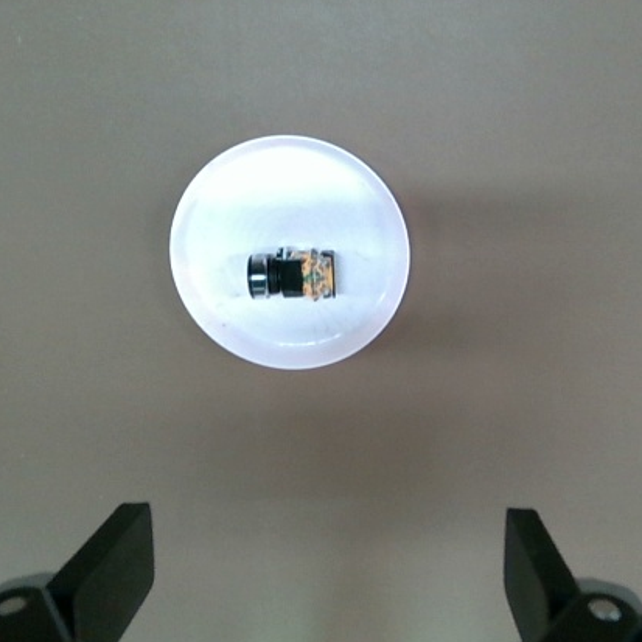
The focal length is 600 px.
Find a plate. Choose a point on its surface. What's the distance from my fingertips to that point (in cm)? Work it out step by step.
Where the fingertips would meet: at (334, 523), depth ≈ 16.4 cm
Plate: at (271, 193), depth ≈ 46.5 cm
Ahead = object depth - fingertip depth = 46.5 - 16.4 = 30.1 cm
Right of the fingertips ≈ -6.8 cm
Down from the fingertips ≈ -14.5 cm
Distance = sqrt(ahead^2 + right^2 + down^2) = sqrt(30.1^2 + (-6.8)^2 + (-14.5)^2) = 34.1 cm
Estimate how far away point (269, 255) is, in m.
0.47
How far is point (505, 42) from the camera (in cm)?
43.6
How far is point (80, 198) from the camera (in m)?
0.47
